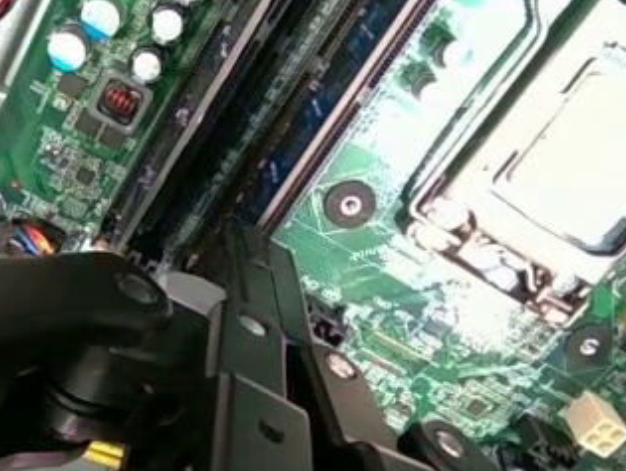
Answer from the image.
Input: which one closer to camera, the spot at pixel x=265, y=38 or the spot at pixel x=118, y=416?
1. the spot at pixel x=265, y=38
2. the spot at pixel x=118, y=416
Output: 2. the spot at pixel x=118, y=416
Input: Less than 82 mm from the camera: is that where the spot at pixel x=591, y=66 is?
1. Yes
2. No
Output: 2. No
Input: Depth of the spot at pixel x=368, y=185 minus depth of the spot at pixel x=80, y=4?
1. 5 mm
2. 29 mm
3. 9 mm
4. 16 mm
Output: 2. 29 mm
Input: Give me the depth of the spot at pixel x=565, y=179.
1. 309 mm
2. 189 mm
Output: 2. 189 mm
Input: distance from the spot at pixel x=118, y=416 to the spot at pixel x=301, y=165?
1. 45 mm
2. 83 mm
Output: 2. 83 mm
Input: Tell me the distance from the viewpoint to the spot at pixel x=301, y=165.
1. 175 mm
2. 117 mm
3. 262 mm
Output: 1. 175 mm
